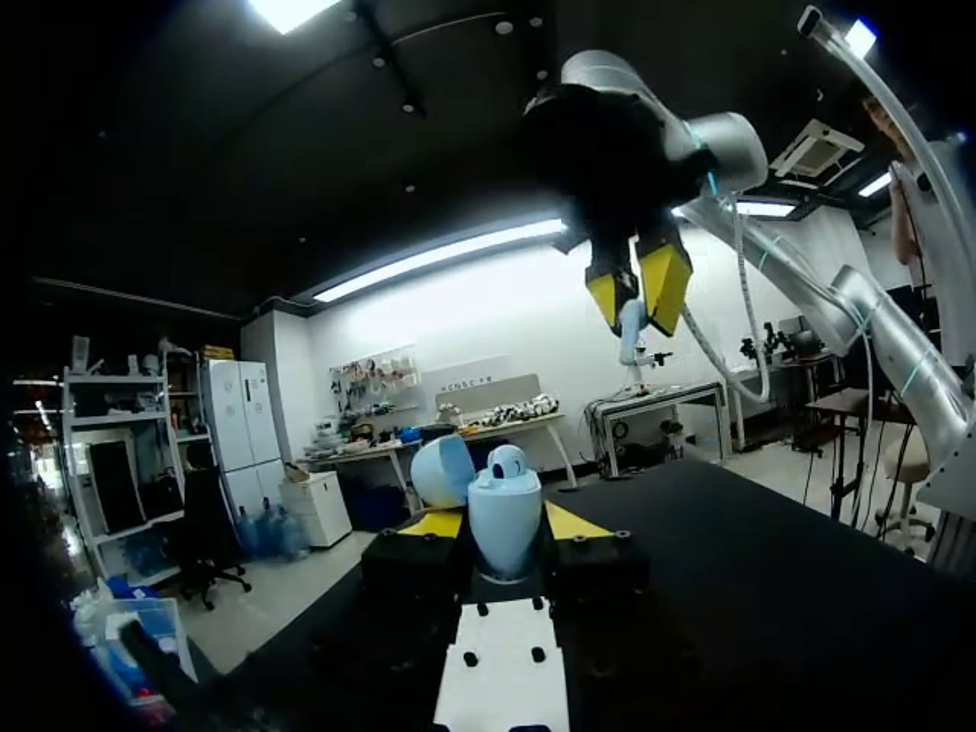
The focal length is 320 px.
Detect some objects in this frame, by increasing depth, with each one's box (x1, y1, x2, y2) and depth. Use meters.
1. plastic water bottle: [255, 497, 281, 558]; 1.954 m
2. plastic water bottle: [279, 506, 310, 561]; 1.961 m
3. white drawer cabinet: [281, 471, 351, 547]; 2.202 m
4. tool pegboard: [329, 345, 422, 418]; 3.377 m

